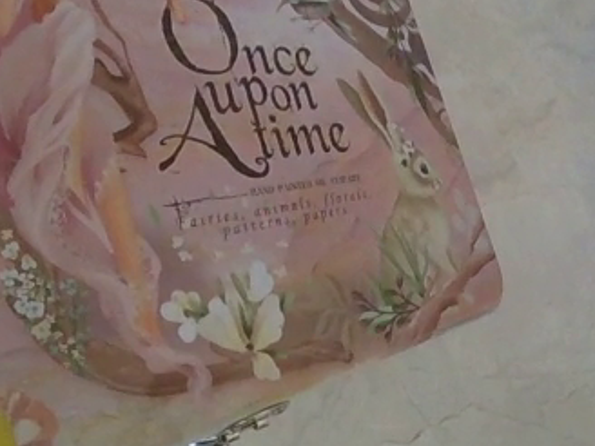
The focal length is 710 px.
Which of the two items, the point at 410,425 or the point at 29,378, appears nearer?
the point at 29,378

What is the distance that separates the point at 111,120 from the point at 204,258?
4.3 centimetres

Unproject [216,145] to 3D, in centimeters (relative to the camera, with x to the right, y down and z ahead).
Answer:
(-2.3, -2.2, 20.7)

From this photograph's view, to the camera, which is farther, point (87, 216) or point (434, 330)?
point (434, 330)

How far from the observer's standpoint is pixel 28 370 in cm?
15.9

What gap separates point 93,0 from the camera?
0.194m

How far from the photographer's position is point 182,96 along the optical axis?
20.4cm

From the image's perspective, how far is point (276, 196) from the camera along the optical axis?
215 mm

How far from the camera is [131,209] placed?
0.185 m

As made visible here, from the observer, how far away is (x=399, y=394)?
0.339 metres

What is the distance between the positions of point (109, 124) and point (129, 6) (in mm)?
38

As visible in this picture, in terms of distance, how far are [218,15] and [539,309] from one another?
0.298 m

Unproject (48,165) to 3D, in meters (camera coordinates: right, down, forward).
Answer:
(-0.059, -0.014, 0.174)

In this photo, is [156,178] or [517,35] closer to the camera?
[156,178]

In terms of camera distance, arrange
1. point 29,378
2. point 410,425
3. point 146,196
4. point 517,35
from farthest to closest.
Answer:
point 517,35, point 410,425, point 146,196, point 29,378

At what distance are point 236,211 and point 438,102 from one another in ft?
0.375

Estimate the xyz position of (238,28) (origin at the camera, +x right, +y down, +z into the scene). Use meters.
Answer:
(-0.018, -0.062, 0.224)

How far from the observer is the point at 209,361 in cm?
18.6

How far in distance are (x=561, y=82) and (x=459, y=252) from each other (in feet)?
1.125

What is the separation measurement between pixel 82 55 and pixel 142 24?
22 millimetres

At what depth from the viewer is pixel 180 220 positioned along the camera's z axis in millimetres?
193

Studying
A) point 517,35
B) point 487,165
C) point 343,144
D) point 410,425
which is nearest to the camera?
point 343,144

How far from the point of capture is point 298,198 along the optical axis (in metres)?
0.220
